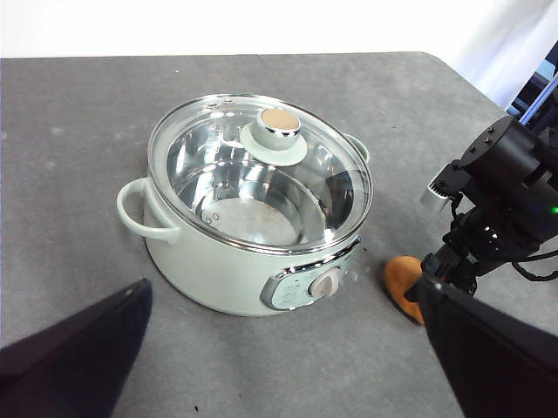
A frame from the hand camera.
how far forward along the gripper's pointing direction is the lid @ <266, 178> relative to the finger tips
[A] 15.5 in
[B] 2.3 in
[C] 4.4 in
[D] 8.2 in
A
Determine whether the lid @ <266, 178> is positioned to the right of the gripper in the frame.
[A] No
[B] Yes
A
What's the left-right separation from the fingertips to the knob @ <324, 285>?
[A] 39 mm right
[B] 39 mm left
A
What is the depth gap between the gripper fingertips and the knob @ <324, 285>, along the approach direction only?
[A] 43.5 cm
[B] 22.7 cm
B
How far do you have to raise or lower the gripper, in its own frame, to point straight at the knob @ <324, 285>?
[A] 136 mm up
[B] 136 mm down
B
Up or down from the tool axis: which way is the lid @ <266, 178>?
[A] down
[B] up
A
